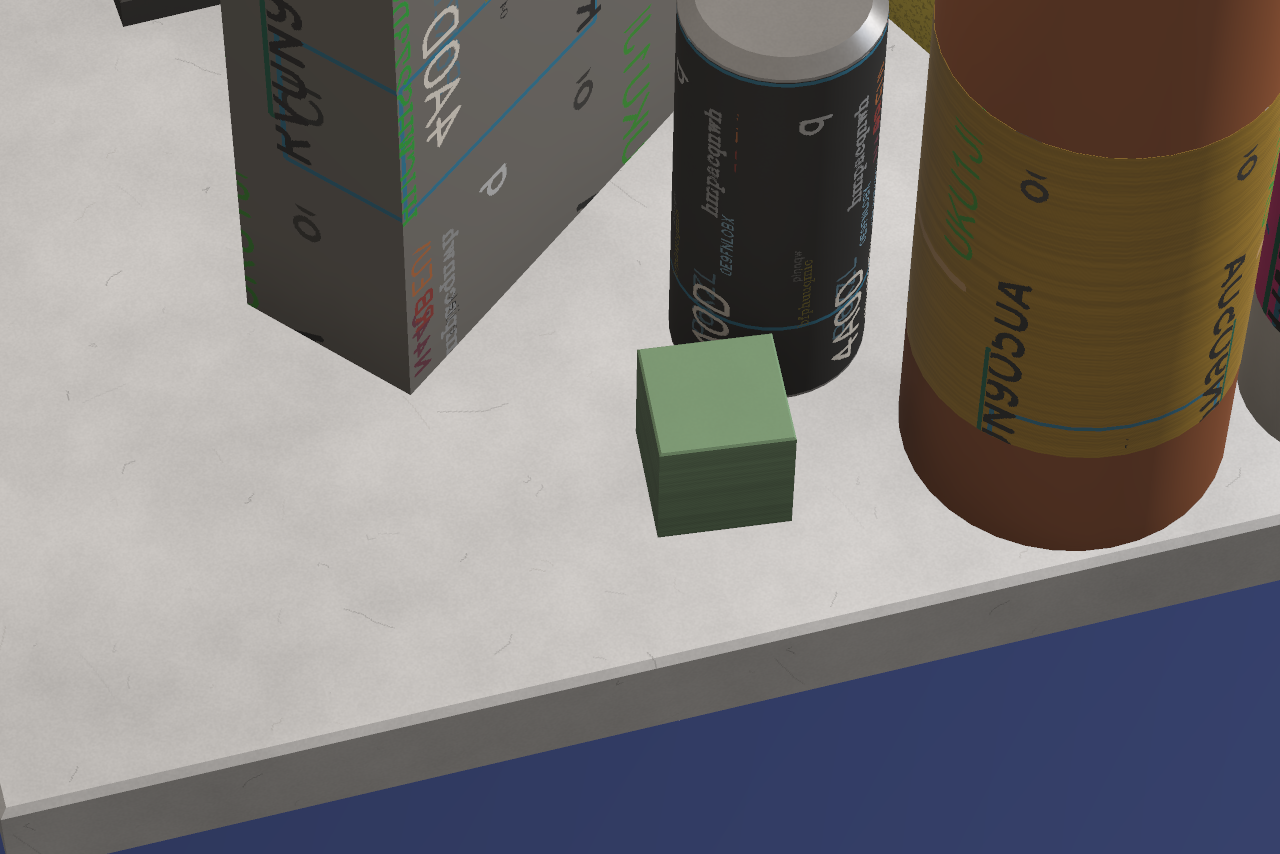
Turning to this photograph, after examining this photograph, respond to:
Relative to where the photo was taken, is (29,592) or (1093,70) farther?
(29,592)

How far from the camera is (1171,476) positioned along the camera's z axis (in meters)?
1.176

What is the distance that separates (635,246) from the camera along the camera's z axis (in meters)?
1.252

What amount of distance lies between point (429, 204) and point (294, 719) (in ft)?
0.450

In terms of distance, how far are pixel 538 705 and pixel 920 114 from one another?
226 mm

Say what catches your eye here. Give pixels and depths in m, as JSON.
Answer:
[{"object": "can", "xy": [776, 176], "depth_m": 1.143}]

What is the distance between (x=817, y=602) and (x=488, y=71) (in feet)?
0.530

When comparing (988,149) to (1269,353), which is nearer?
(988,149)

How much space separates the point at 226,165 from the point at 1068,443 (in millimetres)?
264

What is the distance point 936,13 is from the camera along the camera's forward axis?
1087 mm

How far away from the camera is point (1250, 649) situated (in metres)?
1.939

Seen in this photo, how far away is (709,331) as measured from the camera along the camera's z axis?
3.938ft

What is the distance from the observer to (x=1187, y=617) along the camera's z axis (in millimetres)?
1949

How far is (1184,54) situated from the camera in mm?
1040

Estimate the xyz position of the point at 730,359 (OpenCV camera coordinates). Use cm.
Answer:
(2.4, -1.8, 118.1)

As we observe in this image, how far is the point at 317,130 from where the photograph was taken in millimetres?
1156

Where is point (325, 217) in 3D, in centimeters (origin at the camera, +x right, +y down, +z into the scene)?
(-8.2, -5.5, 118.2)

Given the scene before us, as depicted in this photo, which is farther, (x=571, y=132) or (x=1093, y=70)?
(x=571, y=132)
